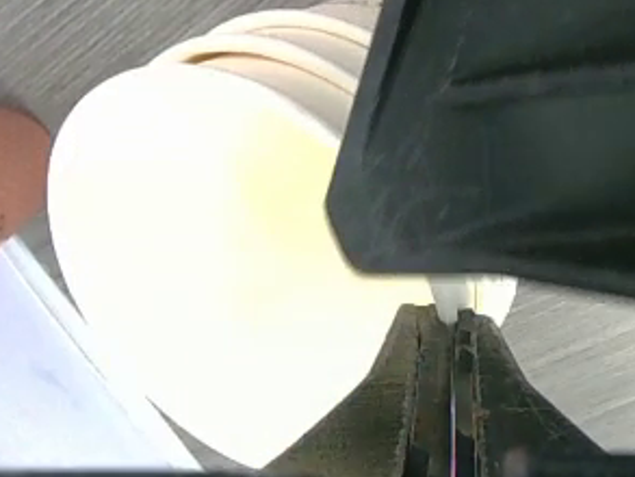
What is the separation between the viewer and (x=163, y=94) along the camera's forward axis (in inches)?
6.48

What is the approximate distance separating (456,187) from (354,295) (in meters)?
0.10

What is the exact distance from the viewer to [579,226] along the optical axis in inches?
3.73

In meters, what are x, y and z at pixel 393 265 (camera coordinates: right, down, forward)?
(0.011, 0.004, 0.119)

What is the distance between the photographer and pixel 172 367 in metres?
0.20

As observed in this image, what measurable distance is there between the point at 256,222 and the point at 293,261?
0.01 meters

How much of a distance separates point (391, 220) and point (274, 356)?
88 mm

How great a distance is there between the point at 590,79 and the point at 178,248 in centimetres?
12.6

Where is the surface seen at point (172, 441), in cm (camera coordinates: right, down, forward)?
(-7.1, 10.1, 44.7)

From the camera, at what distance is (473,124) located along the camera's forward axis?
0.10 m

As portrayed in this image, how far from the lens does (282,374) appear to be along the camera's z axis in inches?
7.68

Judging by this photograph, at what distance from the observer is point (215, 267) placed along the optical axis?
0.657ft

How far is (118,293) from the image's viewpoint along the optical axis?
7.60 inches

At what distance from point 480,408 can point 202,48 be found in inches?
3.63

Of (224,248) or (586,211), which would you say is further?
(224,248)

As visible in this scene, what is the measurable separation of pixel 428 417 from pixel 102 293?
0.11m

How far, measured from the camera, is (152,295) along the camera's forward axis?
196 millimetres

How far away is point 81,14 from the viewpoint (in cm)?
35.9

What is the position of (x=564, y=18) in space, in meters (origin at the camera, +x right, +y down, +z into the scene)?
(0.025, -0.023, 0.085)

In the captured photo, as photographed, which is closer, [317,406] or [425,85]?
[425,85]

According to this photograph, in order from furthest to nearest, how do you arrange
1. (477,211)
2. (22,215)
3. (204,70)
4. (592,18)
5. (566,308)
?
(22,215) → (566,308) → (204,70) → (477,211) → (592,18)

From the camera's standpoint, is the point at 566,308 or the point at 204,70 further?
the point at 566,308

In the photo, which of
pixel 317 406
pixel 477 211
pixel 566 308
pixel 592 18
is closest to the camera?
pixel 592 18
